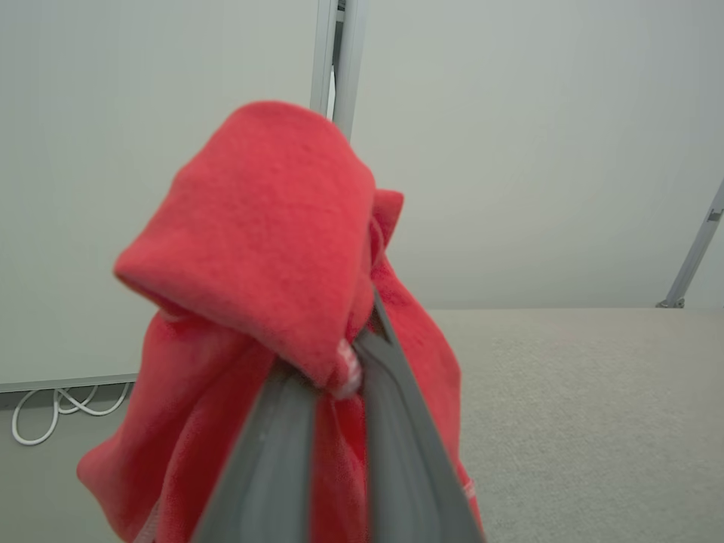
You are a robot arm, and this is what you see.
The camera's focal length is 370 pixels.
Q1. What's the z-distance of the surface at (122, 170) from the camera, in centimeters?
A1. ~56.2 cm

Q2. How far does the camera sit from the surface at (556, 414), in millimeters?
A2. ~342 mm

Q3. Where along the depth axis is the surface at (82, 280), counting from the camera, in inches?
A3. ~23.9 in

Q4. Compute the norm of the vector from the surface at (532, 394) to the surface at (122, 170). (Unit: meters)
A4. ~0.644 m

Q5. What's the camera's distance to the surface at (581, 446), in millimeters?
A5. ~310 mm

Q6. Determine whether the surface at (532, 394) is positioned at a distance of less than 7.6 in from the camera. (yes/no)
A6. No

